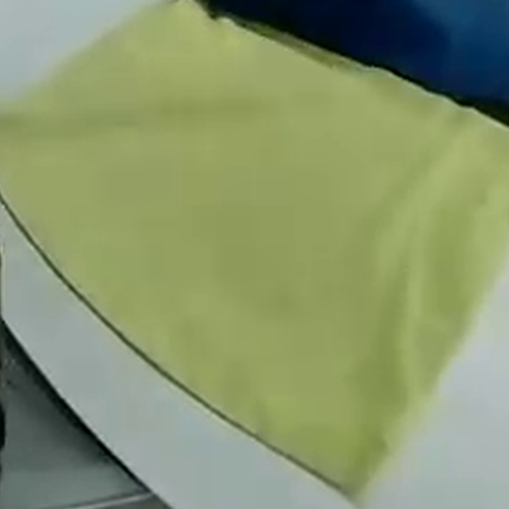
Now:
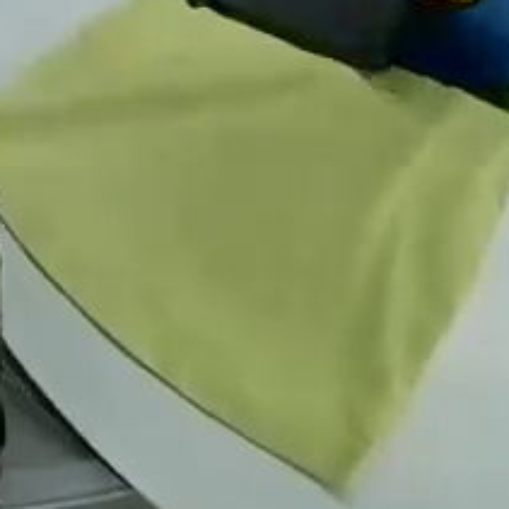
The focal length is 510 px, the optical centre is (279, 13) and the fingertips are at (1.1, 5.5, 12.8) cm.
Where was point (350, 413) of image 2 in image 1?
[366, 420]
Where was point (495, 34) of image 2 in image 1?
[507, 55]
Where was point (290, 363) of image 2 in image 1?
[307, 370]
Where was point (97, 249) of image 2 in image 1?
[114, 254]
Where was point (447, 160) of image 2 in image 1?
[461, 177]
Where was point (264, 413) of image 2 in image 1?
[280, 419]
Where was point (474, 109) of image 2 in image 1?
[488, 129]
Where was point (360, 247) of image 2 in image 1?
[376, 257]
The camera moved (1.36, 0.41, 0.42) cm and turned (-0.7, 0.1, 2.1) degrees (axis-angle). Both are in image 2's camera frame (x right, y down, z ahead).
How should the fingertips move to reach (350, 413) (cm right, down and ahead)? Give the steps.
Same point in image 1: (366, 420)
Lens distortion: too large to triangulate
Depth by eye ≈ 16.5 cm
Right of the camera ≈ 3.0 cm
Down from the camera ≈ 16.9 cm
From the fingertips = (right, down, depth) - fingertips = (3.0, 16.9, 16.5) - (1.1, 5.5, 12.8) = (1.9, 11.4, 3.7) cm
Between the fingers? no
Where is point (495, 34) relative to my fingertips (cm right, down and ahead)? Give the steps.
Same point in image 1: (507, 55)
Lens distortion: too large to triangulate
Depth by eye ≈ 33.9 cm
Right of the camera ≈ 15.3 cm
Down from the camera ≈ 1.5 cm
From the fingertips = (right, down, depth) - fingertips = (15.3, 1.5, 33.9) - (1.1, 5.5, 12.8) = (14.2, -4.0, 21.1) cm
Between the fingers? no
